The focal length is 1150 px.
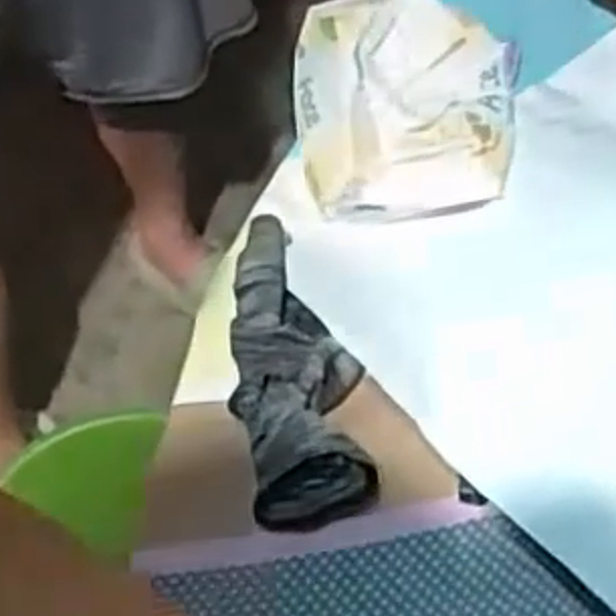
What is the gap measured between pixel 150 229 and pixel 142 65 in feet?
1.569

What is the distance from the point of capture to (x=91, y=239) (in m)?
1.480

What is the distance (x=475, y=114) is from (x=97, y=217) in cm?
93.3

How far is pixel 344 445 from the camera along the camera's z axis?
1.639 feet

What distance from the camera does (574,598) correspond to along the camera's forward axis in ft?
1.651

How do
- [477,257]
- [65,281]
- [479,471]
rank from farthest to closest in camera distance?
[65,281], [477,257], [479,471]

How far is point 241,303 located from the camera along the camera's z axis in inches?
22.29

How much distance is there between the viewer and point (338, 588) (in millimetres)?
523

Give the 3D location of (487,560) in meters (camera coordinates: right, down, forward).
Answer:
(0.082, 0.114, 0.520)

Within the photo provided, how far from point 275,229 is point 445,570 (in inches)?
7.42

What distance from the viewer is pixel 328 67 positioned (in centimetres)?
64.8

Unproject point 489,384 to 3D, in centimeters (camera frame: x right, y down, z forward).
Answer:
(8.6, 3.6, 53.8)

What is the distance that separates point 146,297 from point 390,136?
1.078 meters

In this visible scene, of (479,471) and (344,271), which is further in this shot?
(344,271)

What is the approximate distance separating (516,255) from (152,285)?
109.2 centimetres

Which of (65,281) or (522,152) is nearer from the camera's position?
(522,152)

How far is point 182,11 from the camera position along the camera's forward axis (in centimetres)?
109.5

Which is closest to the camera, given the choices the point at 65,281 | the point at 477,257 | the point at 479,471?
the point at 479,471

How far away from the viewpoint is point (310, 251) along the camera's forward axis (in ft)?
1.964

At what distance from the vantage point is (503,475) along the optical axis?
0.513 metres

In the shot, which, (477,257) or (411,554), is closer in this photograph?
(411,554)

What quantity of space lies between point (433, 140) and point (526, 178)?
0.185ft

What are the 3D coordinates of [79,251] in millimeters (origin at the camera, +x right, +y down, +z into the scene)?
(-291, -72, 1481)
